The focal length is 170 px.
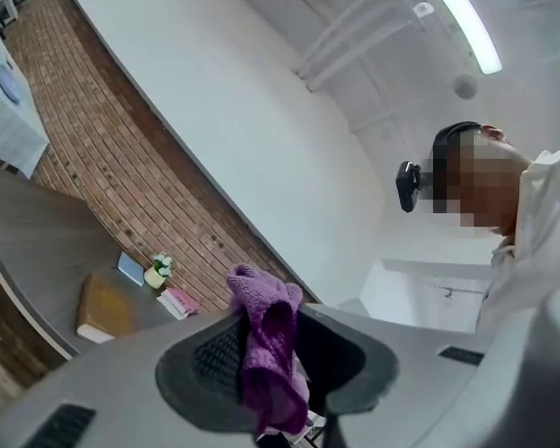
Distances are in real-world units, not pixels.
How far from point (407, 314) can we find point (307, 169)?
294.0 centimetres

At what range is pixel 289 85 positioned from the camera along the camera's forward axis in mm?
1319

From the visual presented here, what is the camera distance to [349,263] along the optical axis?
161.0 centimetres

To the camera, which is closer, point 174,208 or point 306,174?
point 174,208

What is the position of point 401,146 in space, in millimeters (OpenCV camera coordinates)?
(1353, -843, 1588)

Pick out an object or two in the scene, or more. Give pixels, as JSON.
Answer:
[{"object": "cloth", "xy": [268, 355]}, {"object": "book", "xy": [107, 309]}]

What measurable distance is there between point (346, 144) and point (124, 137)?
1.965 meters

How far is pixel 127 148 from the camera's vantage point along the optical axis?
76.7 cm

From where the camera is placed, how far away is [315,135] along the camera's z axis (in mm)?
1451

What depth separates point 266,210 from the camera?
44.95 inches

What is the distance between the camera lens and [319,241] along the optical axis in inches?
55.00

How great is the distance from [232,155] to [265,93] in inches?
26.02

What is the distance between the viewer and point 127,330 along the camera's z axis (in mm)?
287

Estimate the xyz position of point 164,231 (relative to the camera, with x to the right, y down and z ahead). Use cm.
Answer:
(-68.9, 4.9, 90.3)

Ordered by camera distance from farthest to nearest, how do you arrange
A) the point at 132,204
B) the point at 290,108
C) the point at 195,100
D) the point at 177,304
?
the point at 290,108
the point at 195,100
the point at 132,204
the point at 177,304

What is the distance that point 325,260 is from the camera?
4.694 ft

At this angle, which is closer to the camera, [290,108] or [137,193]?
[137,193]

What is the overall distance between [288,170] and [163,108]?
938 millimetres
